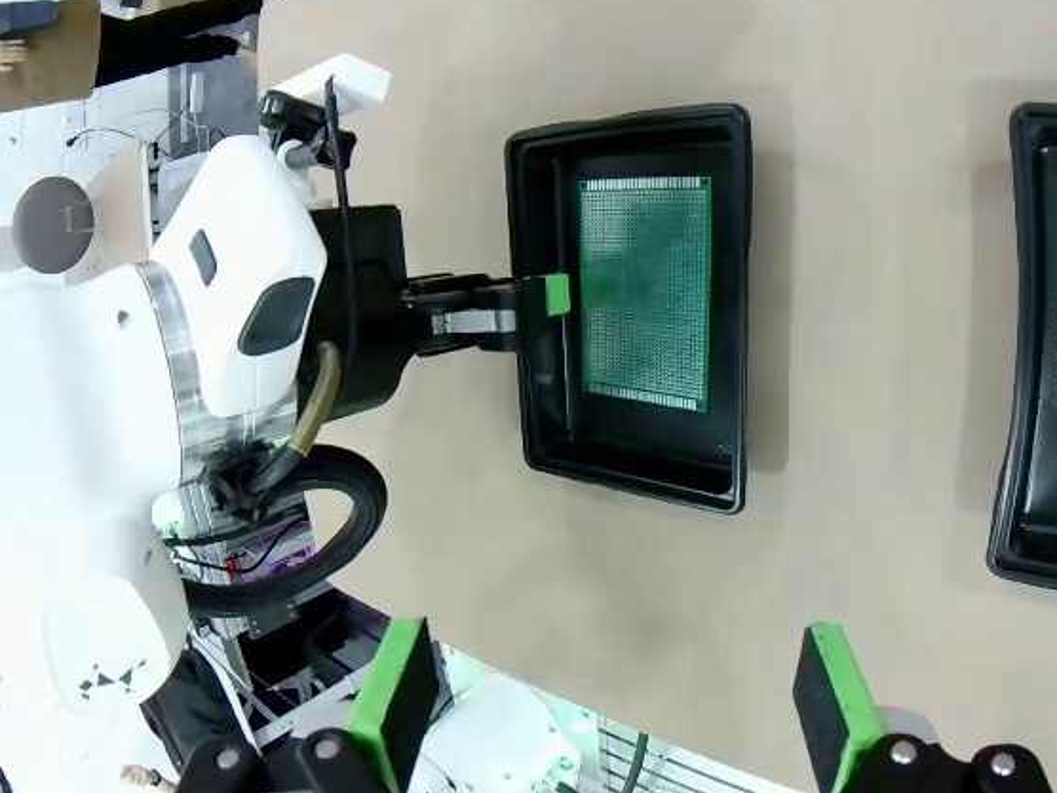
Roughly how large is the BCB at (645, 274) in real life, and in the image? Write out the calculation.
Actual size ≈ 12.0 cm
Edges: (645, 177), (645, 402)
Size in pixels = 402 − 177 = 225 px
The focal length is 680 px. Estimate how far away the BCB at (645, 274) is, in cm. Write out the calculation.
Depth = focal length × actual size ÷ size in pixels = 680 × 12.0 ÷ 225 = 36.3 cm
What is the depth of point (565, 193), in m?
0.360
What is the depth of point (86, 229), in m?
1.321
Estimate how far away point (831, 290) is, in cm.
29.3
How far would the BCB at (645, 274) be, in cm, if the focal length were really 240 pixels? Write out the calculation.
Depth = focal length × actual size ÷ size in pixels = 240 × 12.0 ÷ 225 = 12.8 cm
